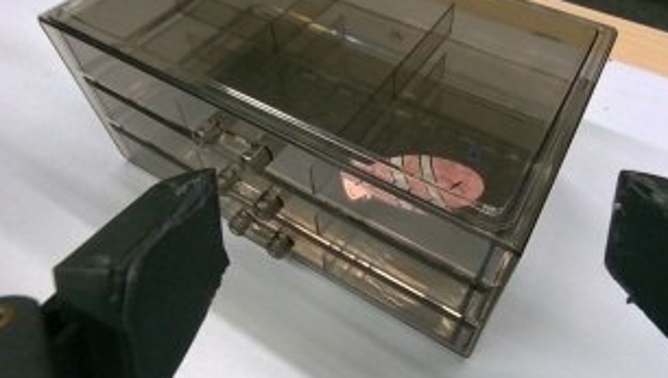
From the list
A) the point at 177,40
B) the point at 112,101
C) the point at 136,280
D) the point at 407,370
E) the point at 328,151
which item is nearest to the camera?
the point at 136,280

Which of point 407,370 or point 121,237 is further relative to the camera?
point 407,370

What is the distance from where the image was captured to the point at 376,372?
22.4 cm

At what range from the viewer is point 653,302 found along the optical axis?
0.259 feet

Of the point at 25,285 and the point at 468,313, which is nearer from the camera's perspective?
the point at 468,313

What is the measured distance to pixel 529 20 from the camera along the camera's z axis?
22.1cm

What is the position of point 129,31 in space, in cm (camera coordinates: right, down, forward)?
(-10.8, -8.4, 25.7)

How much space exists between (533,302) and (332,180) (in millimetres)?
133

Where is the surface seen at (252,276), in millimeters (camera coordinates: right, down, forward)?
(-42, 46, 257)

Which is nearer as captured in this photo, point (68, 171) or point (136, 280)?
point (136, 280)

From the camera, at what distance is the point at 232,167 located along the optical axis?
219 millimetres

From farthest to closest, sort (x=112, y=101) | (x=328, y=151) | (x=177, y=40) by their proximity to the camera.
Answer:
(x=177, y=40), (x=112, y=101), (x=328, y=151)

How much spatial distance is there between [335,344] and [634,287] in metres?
0.17

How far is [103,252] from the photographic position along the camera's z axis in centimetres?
6.5

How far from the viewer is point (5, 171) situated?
31.1 centimetres

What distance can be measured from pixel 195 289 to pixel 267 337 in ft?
0.55

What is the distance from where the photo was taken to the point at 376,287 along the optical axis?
0.728ft

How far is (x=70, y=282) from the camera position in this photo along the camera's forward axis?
0.06 metres

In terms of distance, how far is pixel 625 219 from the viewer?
0.274 ft

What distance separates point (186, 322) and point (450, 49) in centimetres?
22.5

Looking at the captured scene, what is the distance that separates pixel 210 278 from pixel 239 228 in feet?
0.55

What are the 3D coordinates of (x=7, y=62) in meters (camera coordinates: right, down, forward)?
(-0.248, -0.097, 0.376)

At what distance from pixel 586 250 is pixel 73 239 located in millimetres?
285
